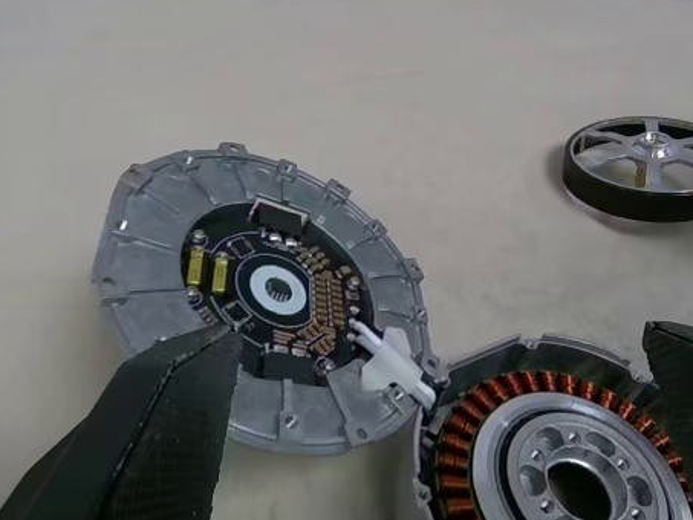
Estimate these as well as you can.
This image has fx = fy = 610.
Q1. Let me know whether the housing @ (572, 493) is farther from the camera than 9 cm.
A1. yes

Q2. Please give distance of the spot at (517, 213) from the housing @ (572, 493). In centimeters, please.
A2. 13.8 cm

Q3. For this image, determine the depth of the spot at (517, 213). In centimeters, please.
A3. 24.5 cm

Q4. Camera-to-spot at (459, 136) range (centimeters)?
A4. 28.5 cm

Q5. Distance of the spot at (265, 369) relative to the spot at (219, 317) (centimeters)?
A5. 1.6 cm

